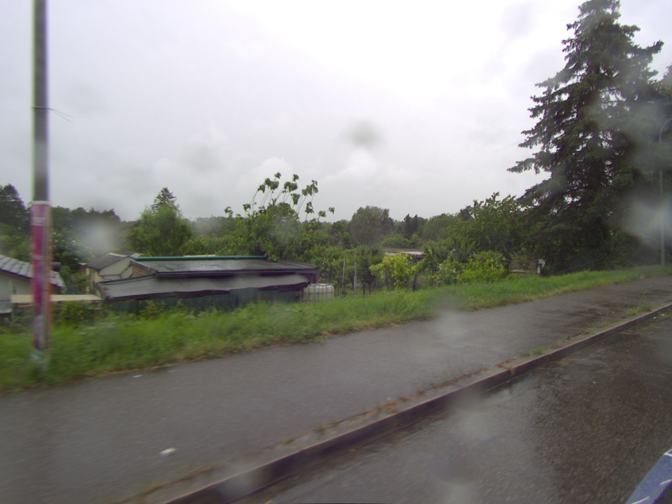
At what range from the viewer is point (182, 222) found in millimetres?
18401

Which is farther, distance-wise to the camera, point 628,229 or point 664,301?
point 628,229

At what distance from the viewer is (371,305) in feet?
24.5

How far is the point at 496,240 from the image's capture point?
33.1 meters

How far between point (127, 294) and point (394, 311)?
6.63m

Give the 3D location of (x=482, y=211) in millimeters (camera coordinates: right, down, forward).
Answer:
(11910, -3177, 33652)

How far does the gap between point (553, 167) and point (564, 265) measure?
5181mm

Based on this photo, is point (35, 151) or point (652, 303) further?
point (652, 303)

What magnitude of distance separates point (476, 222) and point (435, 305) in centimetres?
2705

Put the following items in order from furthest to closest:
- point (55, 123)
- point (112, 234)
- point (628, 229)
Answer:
point (112, 234)
point (628, 229)
point (55, 123)

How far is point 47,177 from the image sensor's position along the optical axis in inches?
166

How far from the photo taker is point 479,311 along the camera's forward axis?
8.41m

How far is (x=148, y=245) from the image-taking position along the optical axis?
18.4 m

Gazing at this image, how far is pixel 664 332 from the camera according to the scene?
7.40 m

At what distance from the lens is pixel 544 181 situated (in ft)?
76.9

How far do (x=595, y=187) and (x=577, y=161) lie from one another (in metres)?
1.72

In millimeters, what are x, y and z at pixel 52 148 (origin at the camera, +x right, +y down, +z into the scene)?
(-2917, -1025, 4335)

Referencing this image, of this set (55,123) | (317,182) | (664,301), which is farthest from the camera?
(317,182)

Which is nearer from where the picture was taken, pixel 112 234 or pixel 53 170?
pixel 53 170

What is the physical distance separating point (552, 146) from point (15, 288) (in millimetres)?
25853

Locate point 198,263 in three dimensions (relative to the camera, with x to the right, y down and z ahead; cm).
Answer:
(-442, 36, 1345)

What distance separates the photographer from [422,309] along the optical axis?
7.69 meters

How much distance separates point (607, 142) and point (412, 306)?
1982 cm
